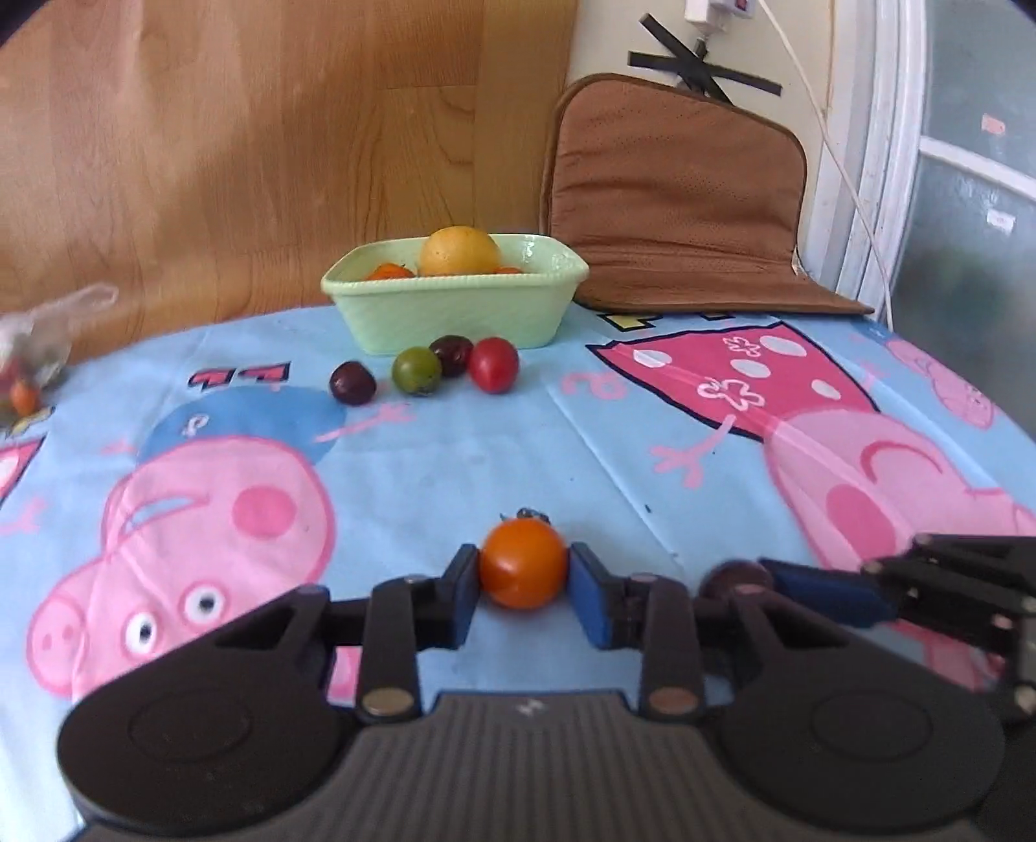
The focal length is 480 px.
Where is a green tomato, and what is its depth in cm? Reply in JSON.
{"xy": [416, 370], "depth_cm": 24.2}
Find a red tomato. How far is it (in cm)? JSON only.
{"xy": [494, 365], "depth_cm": 24.4}
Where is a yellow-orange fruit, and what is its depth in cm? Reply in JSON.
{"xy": [458, 252], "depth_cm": 34.1}
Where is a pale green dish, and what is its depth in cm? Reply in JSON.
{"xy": [454, 305], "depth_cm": 27.0}
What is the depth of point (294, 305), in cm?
39.6
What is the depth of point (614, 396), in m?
0.260
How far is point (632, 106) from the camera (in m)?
0.390
